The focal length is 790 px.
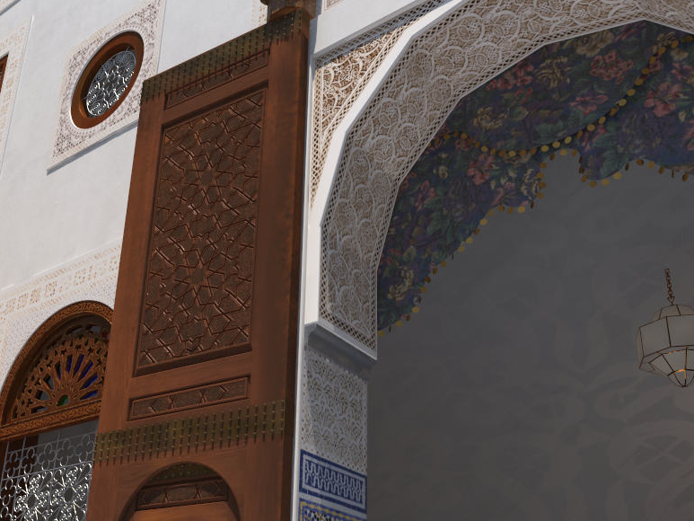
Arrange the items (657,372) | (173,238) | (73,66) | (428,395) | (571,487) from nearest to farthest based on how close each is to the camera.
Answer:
1. (173,238)
2. (657,372)
3. (73,66)
4. (571,487)
5. (428,395)

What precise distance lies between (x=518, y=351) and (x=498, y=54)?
2261mm

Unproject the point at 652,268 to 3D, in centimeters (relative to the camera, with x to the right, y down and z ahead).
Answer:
(148, 4, 391)

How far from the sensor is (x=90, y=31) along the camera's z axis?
3.13 m

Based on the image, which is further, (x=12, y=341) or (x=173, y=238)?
(x=12, y=341)

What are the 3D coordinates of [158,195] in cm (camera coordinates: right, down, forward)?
(-53, -18, 223)

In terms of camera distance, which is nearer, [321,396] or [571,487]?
[321,396]

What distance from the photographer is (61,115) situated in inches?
118

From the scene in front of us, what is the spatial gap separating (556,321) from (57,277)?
2529 mm

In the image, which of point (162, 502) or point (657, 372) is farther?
point (657, 372)

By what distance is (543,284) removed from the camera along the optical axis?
13.8 feet

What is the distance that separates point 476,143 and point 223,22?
0.96m

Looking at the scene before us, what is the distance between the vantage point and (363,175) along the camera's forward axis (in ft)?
6.87

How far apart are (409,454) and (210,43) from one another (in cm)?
248

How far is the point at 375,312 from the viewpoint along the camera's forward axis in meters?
2.07

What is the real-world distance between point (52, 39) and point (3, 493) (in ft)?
6.15

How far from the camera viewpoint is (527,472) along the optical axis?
379 centimetres

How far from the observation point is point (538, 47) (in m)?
2.15

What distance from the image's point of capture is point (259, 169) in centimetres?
207

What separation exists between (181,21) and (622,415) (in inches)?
100

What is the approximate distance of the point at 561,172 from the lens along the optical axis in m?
4.45

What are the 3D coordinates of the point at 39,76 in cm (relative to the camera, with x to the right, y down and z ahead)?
(-122, -72, 324)

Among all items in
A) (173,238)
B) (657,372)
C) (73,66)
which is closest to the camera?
(173,238)
